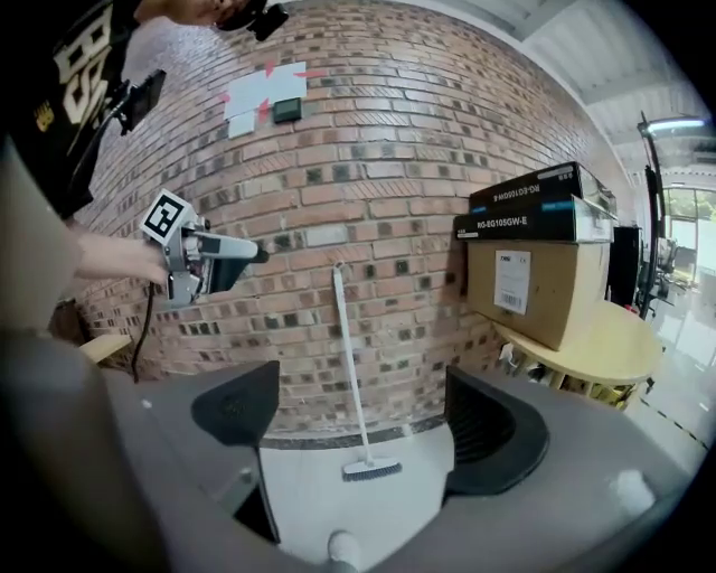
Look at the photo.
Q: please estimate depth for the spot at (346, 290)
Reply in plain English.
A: 50.9 centimeters, roughly.
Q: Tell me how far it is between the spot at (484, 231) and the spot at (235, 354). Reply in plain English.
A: It's about 88.6 centimeters.
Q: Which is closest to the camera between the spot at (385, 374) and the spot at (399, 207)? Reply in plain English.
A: The spot at (399, 207) is nearer the lens.
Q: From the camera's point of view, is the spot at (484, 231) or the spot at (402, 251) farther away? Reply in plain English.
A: The spot at (402, 251), I'd say.
